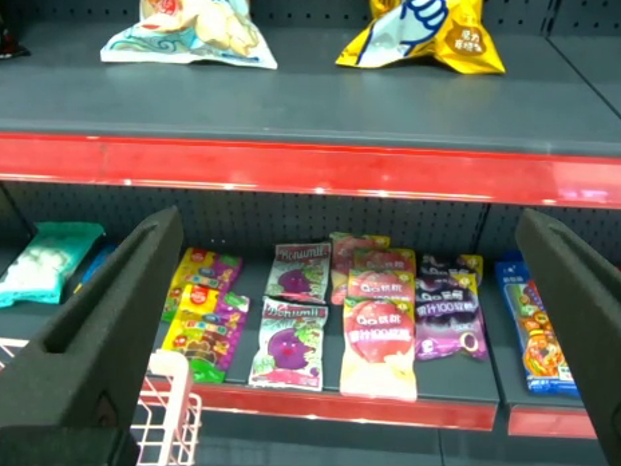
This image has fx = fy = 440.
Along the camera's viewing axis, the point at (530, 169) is 0.342 m out.
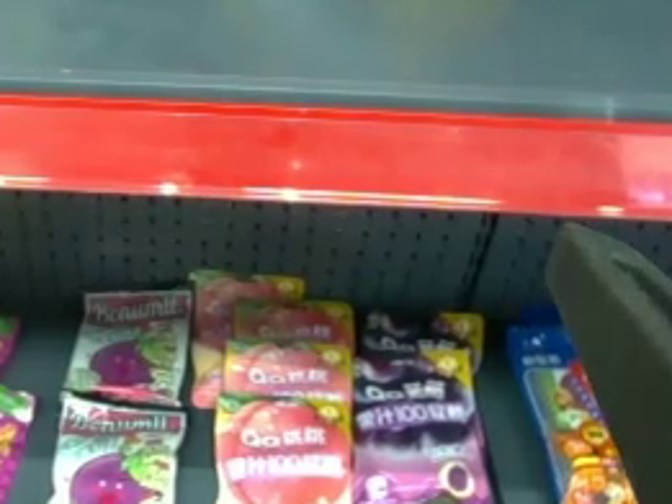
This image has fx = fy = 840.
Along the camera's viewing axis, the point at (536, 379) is 0.770 m out.
